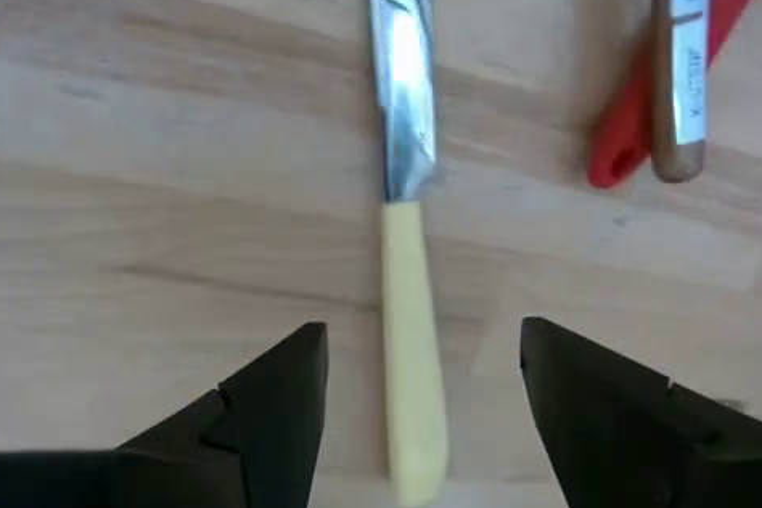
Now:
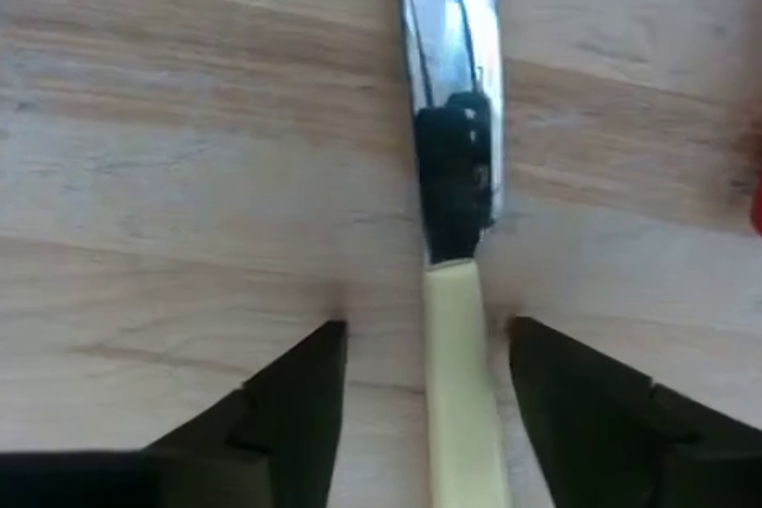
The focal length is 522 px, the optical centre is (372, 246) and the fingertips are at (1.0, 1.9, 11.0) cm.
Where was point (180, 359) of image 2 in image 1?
[199, 273]
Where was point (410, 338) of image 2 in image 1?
[366, 263]
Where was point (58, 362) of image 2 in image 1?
[101, 278]
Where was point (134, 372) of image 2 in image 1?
[160, 287]
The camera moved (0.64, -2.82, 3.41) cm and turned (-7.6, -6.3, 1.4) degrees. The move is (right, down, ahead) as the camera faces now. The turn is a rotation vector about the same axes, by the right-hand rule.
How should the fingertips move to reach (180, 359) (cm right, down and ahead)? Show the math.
In image 1: (199, 273)
Lens distortion: small
Corrected for the turn = (199, 273) rotated by (7.6, 6.3, -1.4) degrees = (260, 207)
Parallax in y = 207 - 359 = -152 px
Pixels from centre = 207 - 246 = -39 px
Depth = (focal length * move down - pixels from centre * move ahead) / parallax = (522 * (-2.82) - (-39) * 3.41) / (-152) = (-1472.04 - (-132.99)) / (-152) = -1339.05 / (-152) = 8.8 cm
Right of the camera = (x - centre x) * depth / focal length = (180 - 372) * 8.8 / 522 = -3.2 cm
Down from the camera = (y - centre y) * depth / focal length = (359 - 246) * 8.8 / 522 = 1.9 cm
Offset = (right, down, depth) - fingertips = (-3.2, 1.9, 8.8) - (1.0, 1.9, 11.0) = (-4.2, 0.0, -2.2) cm
If I closed now, would that point be between the fingertips? maybe
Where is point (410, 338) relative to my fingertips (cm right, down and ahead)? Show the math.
In image 1: (366, 263)
Lens distortion: small
Corrected for the turn = (366, 263) rotated by (7.6, 6.3, -1.4) degrees = (423, 193)
Parallax in y = 193 - 338 = -145 px
Pixels from centre = 193 - 246 = -53 px
Depth = (focal length * move down - pixels from centre * move ahead) / parallax = (522 * (-2.82) - (-53) * 3.41) / (-145) = (-1472.04 - (-180.73)) / (-145) = -1291.31 / (-145) = 8.9 cm
Right of the camera = (x - centre x) * depth / focal length = (410 - 372) * 8.9 / 522 = 0.6 cm
Down from the camera = (y - centre y) * depth / focal length = (338 - 246) * 8.9 / 522 = 1.6 cm
Offset = (right, down, depth) - fingertips = (0.6, 1.6, 8.9) - (1.0, 1.9, 11.0) = (-0.4, -0.3, -2.1) cm
If I closed now, would that point be between the fingertips? maybe
